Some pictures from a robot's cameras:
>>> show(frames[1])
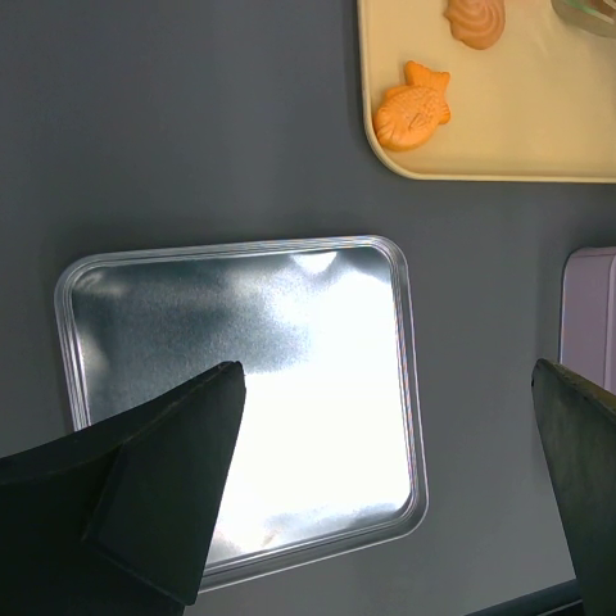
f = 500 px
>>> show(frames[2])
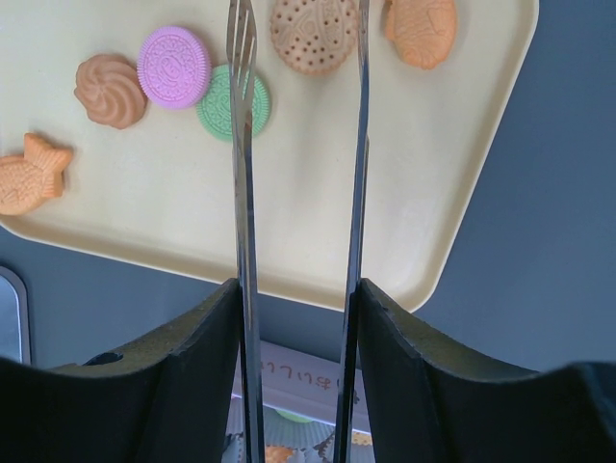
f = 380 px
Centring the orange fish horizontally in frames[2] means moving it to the right.
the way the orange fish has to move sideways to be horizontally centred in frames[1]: left.
